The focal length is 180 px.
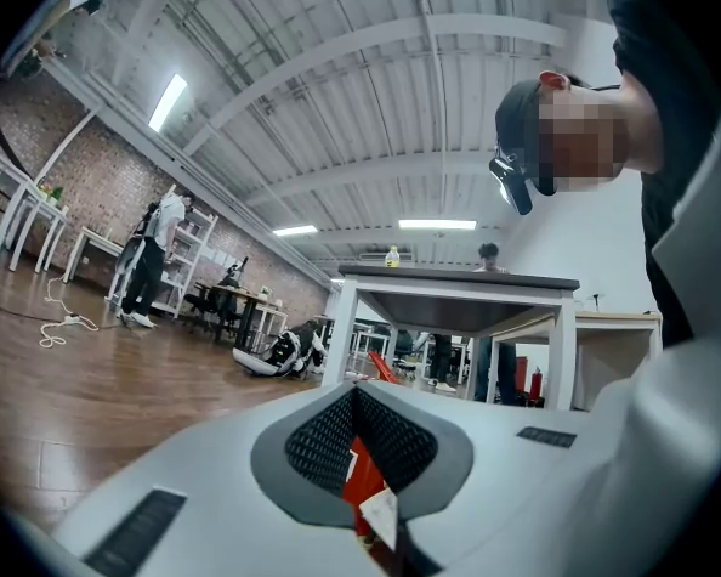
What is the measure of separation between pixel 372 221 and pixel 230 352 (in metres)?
3.647

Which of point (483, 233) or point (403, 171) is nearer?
point (403, 171)

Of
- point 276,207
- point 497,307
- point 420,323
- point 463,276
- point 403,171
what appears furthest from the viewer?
point 276,207

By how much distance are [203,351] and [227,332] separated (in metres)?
1.977

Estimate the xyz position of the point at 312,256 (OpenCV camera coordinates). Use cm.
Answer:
(-157.6, -104.3, 585.9)

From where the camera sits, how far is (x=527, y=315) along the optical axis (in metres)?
0.646

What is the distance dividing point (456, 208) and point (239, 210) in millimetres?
4617

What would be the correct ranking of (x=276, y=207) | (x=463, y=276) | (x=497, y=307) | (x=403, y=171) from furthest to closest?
(x=276, y=207)
(x=403, y=171)
(x=497, y=307)
(x=463, y=276)

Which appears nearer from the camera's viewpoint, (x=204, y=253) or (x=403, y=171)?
(x=403, y=171)

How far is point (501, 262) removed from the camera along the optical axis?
3.372 m

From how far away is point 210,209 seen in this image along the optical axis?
3.141 meters

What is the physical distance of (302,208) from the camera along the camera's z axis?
3.935 meters

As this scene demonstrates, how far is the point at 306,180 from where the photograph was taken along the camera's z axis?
9.209ft

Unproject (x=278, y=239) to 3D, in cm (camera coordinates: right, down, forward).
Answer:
(-228.2, -136.2, 476.4)

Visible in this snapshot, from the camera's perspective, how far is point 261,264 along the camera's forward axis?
15.362ft

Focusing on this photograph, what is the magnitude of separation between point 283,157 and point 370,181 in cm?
155.5

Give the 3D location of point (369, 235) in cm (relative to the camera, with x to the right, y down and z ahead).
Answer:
(21.6, -126.7, 422.8)

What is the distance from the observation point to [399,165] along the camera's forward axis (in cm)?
223.1

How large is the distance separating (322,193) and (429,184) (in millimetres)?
2033

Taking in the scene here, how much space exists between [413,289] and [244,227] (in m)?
4.741

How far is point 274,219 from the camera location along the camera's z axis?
434.1cm

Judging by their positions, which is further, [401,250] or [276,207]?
[401,250]

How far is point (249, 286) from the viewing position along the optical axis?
171.43 inches
